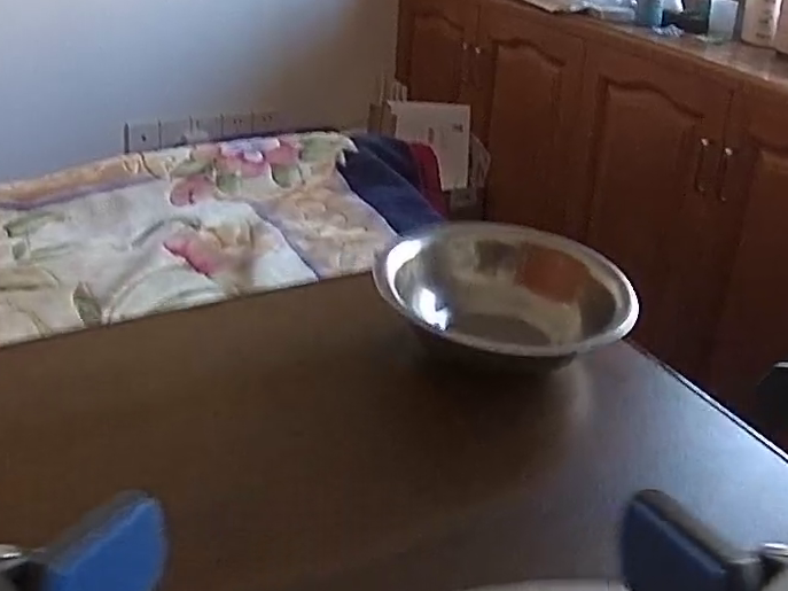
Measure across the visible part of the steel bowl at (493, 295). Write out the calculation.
Physical size ≈ 13.2 cm
Edge pixels: (376, 272), (635, 319)
Size in pixels = √((635 − 376)² + (319 − 272)²) = 263 px
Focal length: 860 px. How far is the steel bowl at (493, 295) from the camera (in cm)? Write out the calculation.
Distance from the camera = focal length × physical size / size in pixels = 860 × 13.2 / 263 = 43.2 cm
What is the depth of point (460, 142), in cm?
207.9
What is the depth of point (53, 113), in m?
1.943
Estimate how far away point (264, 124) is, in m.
2.237
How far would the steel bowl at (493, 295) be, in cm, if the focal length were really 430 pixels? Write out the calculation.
Distance from the camera = focal length × physical size / size in pixels = 430 × 13.2 / 263 = 21.6 cm
